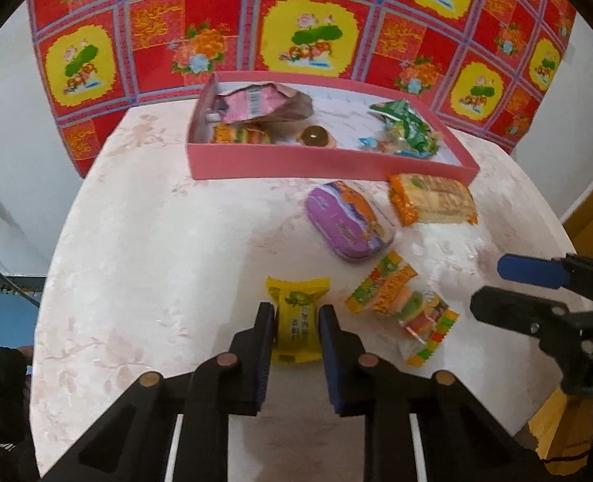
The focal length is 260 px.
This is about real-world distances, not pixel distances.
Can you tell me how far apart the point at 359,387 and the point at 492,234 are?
0.23 m

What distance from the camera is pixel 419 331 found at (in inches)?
4.60

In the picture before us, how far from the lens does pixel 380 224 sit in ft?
0.53

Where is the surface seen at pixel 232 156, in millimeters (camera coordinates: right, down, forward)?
(-45, -59, 167)

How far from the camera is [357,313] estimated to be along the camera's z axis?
13.9 cm

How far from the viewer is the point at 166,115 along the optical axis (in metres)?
0.23

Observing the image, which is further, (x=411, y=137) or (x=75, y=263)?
(x=411, y=137)

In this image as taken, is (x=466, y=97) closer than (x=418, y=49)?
No

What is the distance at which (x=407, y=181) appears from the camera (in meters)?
0.19

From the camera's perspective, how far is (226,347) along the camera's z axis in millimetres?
118

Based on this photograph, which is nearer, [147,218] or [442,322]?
[442,322]

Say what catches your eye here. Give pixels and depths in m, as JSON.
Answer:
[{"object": "yellow snack packet", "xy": [297, 319], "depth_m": 0.117}, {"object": "table", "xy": [146, 253], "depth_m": 0.139}, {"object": "pink box", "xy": [329, 165], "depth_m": 0.187}]

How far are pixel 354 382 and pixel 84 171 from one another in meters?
0.46

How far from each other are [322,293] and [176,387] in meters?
0.08

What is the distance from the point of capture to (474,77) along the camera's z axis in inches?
10.55

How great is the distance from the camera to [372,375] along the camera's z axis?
2.74 inches

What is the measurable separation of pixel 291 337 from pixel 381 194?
0.470 ft

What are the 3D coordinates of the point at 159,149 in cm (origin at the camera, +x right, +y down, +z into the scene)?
(-12.4, -8.4, 19.7)
